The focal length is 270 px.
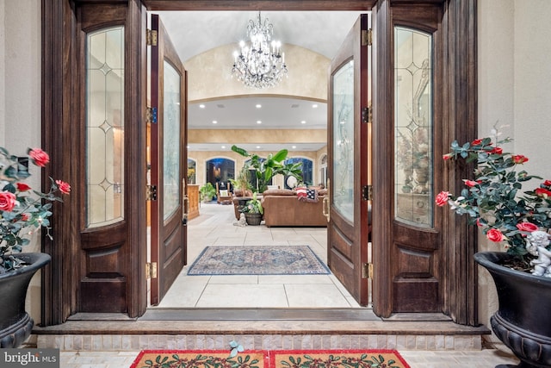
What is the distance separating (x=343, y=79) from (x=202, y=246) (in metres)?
3.02

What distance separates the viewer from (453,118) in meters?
1.75

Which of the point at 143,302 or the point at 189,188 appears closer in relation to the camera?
the point at 143,302

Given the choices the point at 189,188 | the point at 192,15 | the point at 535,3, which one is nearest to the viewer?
the point at 535,3

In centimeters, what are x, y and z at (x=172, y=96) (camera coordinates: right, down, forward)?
(-94, -80, 247)

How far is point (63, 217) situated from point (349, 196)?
6.78ft

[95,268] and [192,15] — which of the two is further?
[192,15]

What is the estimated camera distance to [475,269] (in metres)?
1.74

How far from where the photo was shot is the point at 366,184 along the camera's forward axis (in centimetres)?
197

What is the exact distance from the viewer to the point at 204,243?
4277 mm

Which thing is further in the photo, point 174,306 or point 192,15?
point 192,15

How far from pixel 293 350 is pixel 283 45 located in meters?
5.37

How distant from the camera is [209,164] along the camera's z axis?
15008mm

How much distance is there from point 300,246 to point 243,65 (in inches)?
128

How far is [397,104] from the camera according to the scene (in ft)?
6.35

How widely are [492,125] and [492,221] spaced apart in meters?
0.61

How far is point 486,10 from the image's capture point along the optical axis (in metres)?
1.72

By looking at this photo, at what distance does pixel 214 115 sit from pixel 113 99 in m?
7.22

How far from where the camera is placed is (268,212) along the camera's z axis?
18.8 feet

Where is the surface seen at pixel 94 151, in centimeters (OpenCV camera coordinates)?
(-125, -23, 188)

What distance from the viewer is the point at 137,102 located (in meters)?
1.79

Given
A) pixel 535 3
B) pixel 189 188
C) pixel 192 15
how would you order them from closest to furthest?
pixel 535 3
pixel 192 15
pixel 189 188

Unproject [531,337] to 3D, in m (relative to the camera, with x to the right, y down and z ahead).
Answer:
(1.17, 0.70, 1.25)
